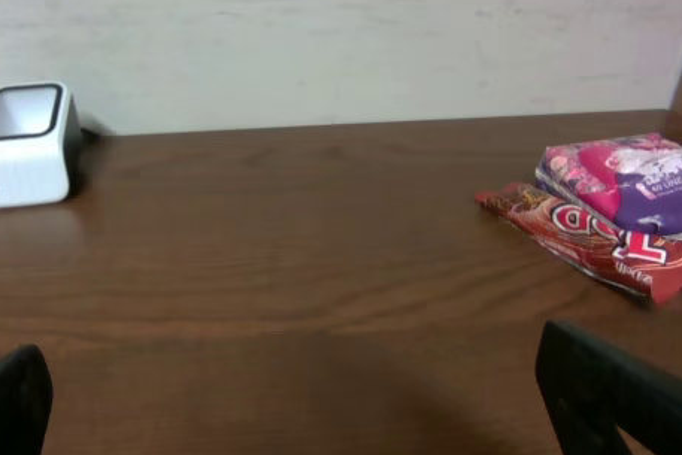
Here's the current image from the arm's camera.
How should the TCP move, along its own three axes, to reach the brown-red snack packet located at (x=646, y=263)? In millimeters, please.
237 right, 95 down, 195 forward
